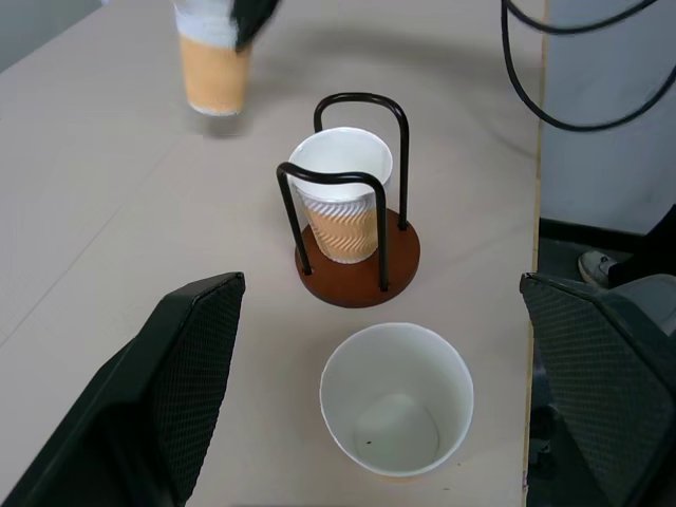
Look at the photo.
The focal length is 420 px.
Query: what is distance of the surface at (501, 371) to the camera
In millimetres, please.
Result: Around 285 mm
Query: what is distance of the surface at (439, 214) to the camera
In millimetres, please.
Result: Around 372 mm
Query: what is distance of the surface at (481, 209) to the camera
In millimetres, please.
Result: Around 370 mm
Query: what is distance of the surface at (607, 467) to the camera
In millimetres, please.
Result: Around 71 mm
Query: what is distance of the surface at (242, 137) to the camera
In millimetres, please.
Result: Around 470 mm
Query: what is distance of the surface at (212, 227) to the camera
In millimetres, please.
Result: Around 394 mm
